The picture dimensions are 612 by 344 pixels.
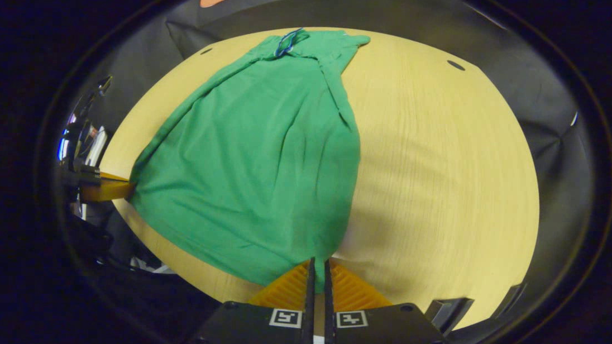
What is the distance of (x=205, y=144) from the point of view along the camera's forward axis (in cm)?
19.0

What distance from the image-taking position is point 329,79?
0.721 ft

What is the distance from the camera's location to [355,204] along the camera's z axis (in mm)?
145

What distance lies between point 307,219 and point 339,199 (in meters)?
0.03

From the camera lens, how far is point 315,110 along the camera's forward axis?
0.20 m

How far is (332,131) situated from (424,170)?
104 millimetres

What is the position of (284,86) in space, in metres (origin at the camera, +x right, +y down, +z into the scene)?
(-0.032, -0.135, 0.223)

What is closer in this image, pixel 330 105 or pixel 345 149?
pixel 345 149

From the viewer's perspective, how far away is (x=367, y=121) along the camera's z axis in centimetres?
18.4

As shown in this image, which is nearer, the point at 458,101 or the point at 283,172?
the point at 283,172

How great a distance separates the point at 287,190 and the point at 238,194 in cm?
4.9

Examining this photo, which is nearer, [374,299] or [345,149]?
[374,299]

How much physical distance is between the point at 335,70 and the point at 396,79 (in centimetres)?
9.5

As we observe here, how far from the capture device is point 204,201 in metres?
0.16

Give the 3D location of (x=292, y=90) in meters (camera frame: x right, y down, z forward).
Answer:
(-0.020, -0.125, 0.217)

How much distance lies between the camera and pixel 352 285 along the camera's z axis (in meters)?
0.09

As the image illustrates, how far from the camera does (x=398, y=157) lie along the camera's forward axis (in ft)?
0.52

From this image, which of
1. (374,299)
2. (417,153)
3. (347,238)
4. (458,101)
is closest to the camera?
(374,299)

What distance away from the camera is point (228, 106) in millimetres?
217

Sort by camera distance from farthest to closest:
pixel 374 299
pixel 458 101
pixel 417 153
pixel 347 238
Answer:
pixel 458 101
pixel 417 153
pixel 347 238
pixel 374 299

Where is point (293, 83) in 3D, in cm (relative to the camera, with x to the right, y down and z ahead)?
(-2.0, -14.2, 22.5)

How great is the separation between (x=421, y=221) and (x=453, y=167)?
8.3cm

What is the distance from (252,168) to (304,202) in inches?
2.54
